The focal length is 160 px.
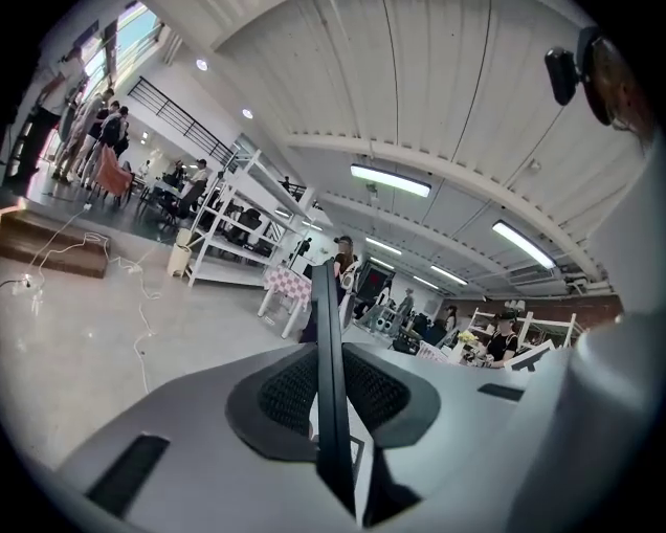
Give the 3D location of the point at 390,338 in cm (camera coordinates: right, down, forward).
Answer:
(170.2, 214.1, 429.9)

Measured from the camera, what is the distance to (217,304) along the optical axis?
5.483 feet

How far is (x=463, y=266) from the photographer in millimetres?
3856

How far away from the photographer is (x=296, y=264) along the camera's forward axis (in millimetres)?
2203

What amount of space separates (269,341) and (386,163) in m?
2.965

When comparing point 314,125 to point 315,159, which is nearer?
point 314,125

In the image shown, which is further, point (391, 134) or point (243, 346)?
point (391, 134)

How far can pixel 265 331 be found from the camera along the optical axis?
175.9 centimetres

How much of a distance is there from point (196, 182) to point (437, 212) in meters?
4.705

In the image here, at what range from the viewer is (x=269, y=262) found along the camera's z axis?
296.5 centimetres

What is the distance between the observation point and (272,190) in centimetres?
255.3

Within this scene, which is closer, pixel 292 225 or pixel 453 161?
pixel 453 161

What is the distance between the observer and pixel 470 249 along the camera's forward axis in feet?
9.677

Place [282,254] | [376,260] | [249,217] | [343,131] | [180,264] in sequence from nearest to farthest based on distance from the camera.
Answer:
1. [180,264]
2. [343,131]
3. [249,217]
4. [282,254]
5. [376,260]

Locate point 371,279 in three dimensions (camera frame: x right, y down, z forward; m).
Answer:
(1.352, 0.445, 5.485)

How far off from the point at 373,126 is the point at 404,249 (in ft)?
13.701

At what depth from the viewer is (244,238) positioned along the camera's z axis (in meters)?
2.938

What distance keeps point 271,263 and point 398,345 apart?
2791 mm

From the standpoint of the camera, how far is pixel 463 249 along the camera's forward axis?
3004 mm

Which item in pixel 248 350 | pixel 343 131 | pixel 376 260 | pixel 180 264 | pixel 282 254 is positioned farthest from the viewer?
pixel 376 260

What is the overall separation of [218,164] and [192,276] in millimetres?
7362

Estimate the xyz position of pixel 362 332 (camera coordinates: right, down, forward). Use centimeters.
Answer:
(77.1, 169.3, 383.4)

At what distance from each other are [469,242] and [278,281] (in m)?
3.814
